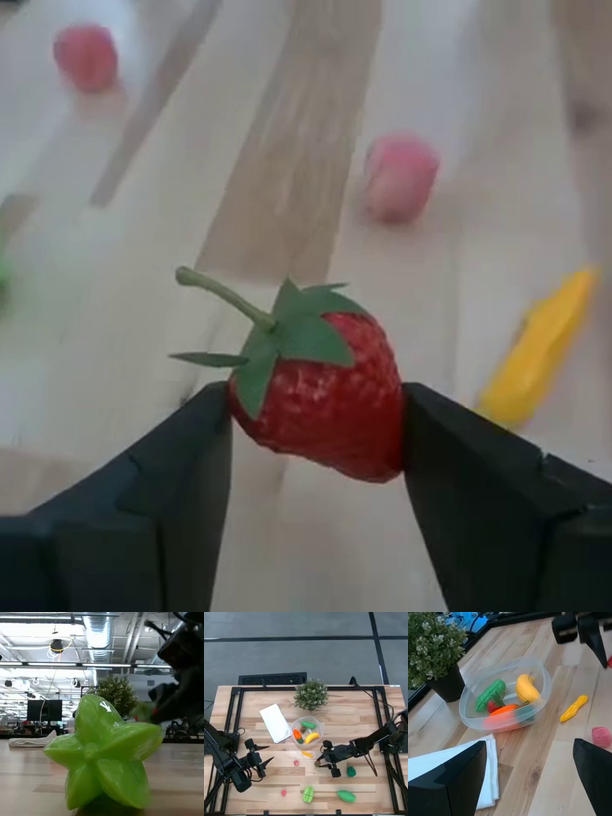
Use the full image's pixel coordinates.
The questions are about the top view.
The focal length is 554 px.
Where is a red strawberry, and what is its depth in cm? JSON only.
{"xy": [317, 390], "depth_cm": 9.3}
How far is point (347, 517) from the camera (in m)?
0.14
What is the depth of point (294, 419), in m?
0.09
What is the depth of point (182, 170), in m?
0.23
